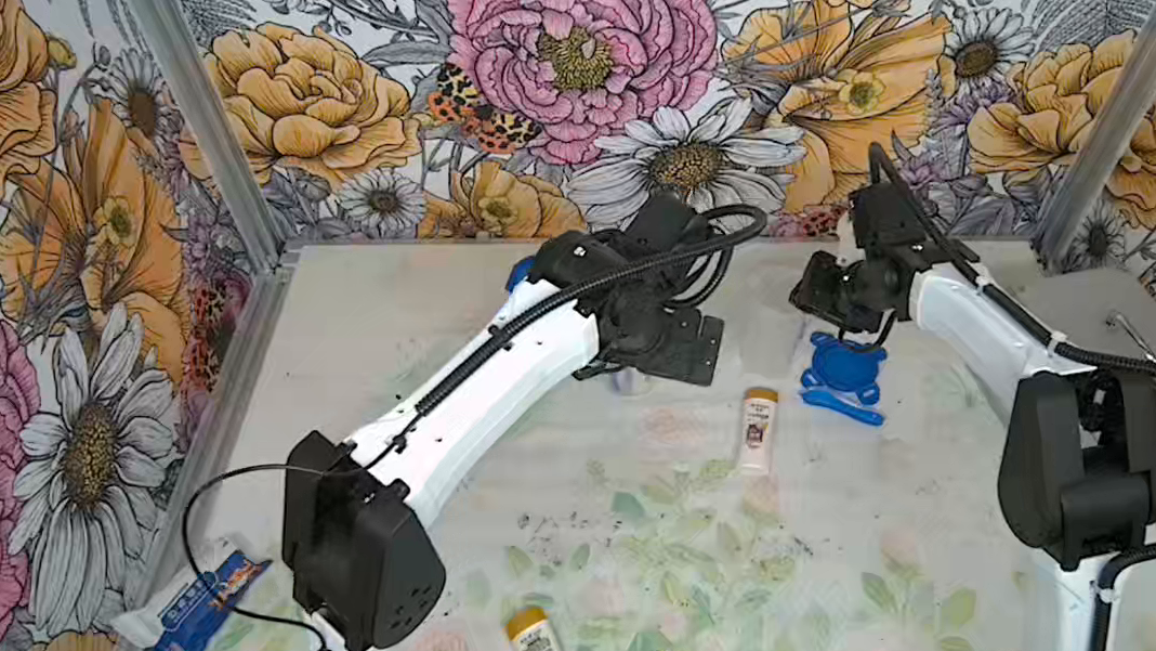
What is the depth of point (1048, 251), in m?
1.271
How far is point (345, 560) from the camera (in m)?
0.517
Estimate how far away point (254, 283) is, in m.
1.248
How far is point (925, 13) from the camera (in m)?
0.995
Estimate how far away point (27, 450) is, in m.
0.774
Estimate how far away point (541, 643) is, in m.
0.839
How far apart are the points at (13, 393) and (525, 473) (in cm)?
51.5
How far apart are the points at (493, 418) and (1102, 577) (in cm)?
45.0
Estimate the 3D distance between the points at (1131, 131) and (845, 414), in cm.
53.6
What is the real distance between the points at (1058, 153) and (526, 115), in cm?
74.5
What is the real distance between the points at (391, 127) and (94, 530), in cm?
59.4
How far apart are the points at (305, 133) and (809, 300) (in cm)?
71.5
